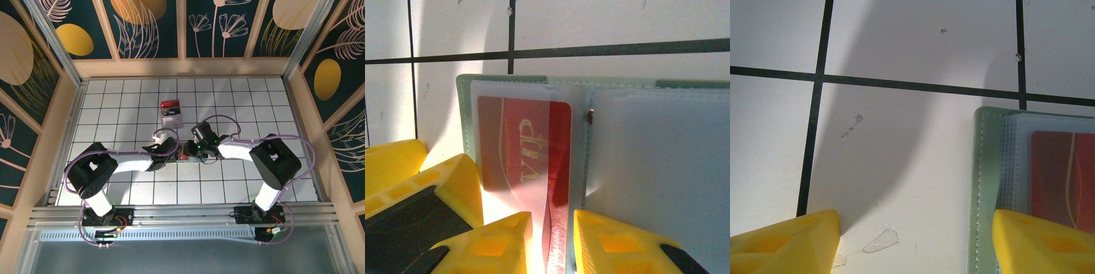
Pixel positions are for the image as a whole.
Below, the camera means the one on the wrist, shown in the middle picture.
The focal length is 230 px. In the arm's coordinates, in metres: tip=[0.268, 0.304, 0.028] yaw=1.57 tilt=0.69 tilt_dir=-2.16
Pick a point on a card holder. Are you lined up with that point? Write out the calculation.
Card holder: at (649, 170)
Going straight down, the gripper lands at: (561, 216)
Error right in the picture: about 0.036 m
Error up in the picture: about 0.024 m
Picture right, in the arm's axes = (cos(yaw), sin(yaw)) = (cos(1.57), sin(1.57)) = (0.001, 1.000)
Picture up, in the arm's axes = (-sin(yaw), cos(yaw)) = (-1.000, 0.001)
Move = error right * picture right + error up * picture up = 0.036 * (0.001, 1.000) + 0.024 * (-1.000, 0.001) = (-0.024, 0.036) m
New position = tip + move = (0.268, 0.304) + (-0.024, 0.036) = (0.244, 0.340) m
Length of the move = sqrt((-0.024)^2 + 0.036^2) = 0.043 m
Lined up (within 0.02 m)? 0.043 >= 0.02, so no
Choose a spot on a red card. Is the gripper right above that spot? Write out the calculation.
Red card: at (519, 155)
Going straight down, the gripper lands at: (561, 216)
Error right in the picture: about -0.018 m
Error up in the picture: about 0.026 m
Picture right, in the arm's axes = (cos(yaw), sin(yaw)) = (cos(1.57), sin(1.57)) = (0.001, 1.000)
Picture up, in the arm's axes = (-sin(yaw), cos(yaw)) = (-1.000, 0.001)
Move = error right * picture right + error up * picture up = -0.018 * (0.001, 1.000) + 0.026 * (-1.000, 0.001) = (-0.026, -0.018) m
New position = tip + move = (0.268, 0.304) + (-0.026, -0.018) = (0.242, 0.286) m
Length of the move = sqrt((-0.026)^2 + (-0.018)^2) = 0.032 m
Lined up (within 0.02 m)? 0.032 >= 0.02, so no
